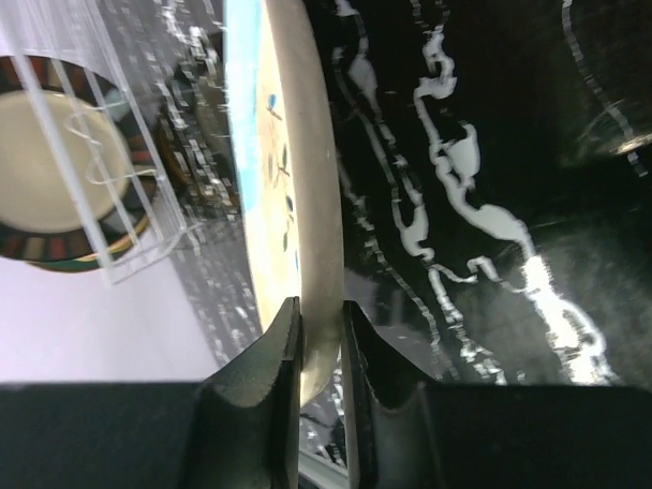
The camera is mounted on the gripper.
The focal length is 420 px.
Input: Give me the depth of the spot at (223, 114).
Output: Close to 33.1 cm.
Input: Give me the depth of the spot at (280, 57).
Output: Close to 11.2 cm.
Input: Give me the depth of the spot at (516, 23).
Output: Close to 12.4 cm.
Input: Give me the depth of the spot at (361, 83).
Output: Close to 18.8 cm.
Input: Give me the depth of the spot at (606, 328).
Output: Close to 13.3 cm.
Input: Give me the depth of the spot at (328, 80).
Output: Close to 20.8 cm.
